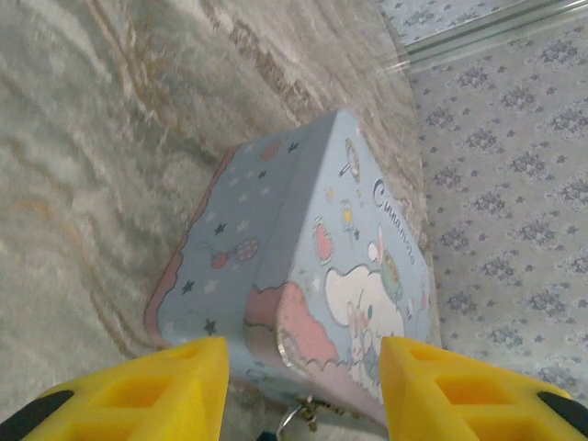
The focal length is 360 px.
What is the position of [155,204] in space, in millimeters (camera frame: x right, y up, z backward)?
(-66, 8, -174)

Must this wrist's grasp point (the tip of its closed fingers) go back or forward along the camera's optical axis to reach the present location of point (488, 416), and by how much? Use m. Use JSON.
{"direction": "back", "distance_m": 0.036}

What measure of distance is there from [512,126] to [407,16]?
0.852 feet

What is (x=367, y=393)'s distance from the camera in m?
0.164

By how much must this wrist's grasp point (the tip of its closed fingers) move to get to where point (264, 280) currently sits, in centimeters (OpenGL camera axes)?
(-1.2, 1.3, -3.8)

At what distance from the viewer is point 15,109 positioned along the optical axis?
0.418 ft

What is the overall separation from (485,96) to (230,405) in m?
0.674

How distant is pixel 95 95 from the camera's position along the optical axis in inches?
6.04

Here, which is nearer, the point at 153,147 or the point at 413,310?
the point at 153,147

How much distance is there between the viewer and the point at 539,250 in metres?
0.584

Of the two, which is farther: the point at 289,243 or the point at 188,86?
the point at 188,86

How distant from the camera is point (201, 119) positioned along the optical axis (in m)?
0.206

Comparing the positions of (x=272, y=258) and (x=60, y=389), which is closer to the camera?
(x=60, y=389)

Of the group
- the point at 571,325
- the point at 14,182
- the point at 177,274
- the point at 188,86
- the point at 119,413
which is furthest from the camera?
the point at 571,325

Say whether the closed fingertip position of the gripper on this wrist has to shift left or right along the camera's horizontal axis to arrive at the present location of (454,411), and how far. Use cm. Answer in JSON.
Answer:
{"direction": "right", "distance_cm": 2.4}

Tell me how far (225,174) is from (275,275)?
0.300 feet

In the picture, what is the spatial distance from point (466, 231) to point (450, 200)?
6.2 cm

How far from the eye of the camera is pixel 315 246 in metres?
0.142

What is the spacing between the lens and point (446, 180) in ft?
2.194

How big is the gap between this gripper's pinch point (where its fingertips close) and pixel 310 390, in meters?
0.066

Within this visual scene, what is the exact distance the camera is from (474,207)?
64.0 cm

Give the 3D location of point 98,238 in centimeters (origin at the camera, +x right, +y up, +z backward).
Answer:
(-8.0, -0.7, -14.8)

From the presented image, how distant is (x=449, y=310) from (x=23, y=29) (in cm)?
68.3

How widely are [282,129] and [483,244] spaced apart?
1.647 feet

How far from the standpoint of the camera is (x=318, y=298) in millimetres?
138

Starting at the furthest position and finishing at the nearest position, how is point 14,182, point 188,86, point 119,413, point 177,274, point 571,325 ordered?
point 571,325
point 188,86
point 177,274
point 14,182
point 119,413

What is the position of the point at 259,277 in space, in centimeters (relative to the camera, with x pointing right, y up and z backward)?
(-1.2, -2.1, -13.3)
